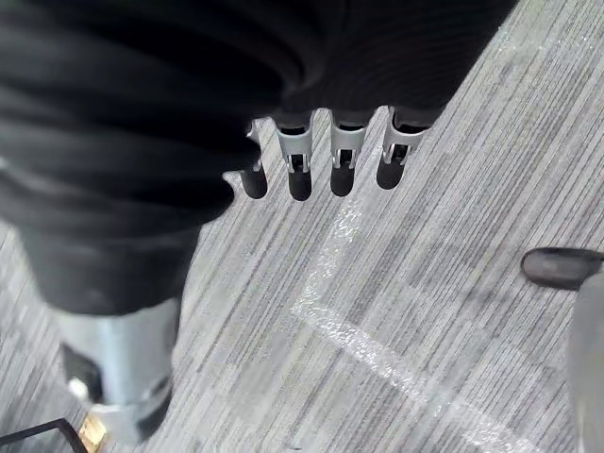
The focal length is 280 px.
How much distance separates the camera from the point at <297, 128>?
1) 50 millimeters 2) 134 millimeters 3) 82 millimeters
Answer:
2
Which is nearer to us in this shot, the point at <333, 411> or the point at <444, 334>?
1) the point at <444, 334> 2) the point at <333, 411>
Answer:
1
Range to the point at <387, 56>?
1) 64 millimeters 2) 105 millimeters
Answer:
1
